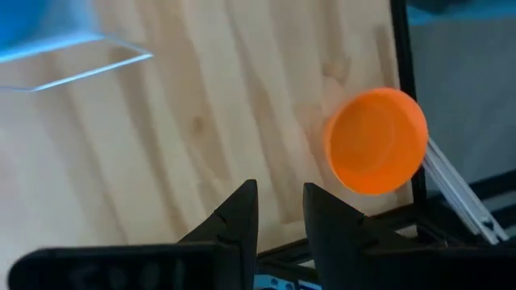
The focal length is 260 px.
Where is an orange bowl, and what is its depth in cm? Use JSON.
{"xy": [375, 130], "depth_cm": 32.1}
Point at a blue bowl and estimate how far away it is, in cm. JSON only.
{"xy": [14, 19], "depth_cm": 24.9}
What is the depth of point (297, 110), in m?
0.315
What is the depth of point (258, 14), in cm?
28.5
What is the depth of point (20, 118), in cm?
26.6
